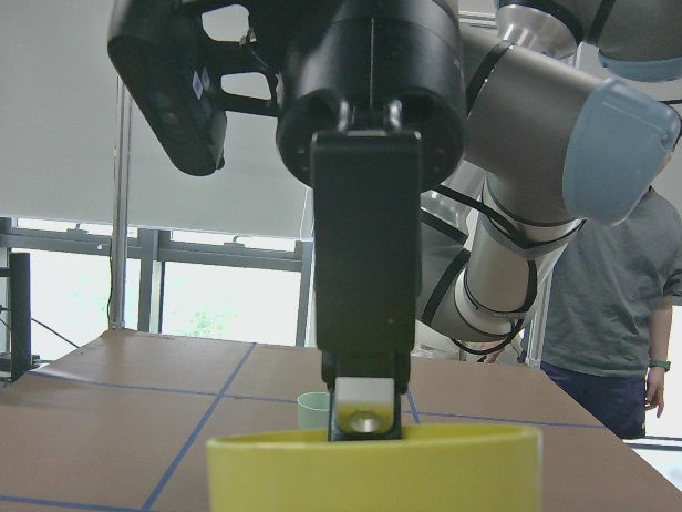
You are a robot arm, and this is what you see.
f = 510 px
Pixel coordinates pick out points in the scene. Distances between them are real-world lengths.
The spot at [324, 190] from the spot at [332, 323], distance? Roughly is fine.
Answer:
Just about 0.03 m.
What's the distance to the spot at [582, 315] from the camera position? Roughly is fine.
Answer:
The spot at [582, 315] sits about 1.80 m away.
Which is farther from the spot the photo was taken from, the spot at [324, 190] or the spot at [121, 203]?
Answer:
The spot at [121, 203] is the farther one.
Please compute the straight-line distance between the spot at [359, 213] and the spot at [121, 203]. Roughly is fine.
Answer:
I'd say 1.42 m.
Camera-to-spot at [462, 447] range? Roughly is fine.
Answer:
Its depth is about 0.12 m.
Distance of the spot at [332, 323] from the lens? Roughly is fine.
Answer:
Somewhere near 0.13 m.
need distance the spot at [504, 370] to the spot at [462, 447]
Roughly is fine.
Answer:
About 1.38 m.
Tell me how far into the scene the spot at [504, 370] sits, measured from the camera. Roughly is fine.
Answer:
The camera is 1.40 m from the spot at [504, 370].
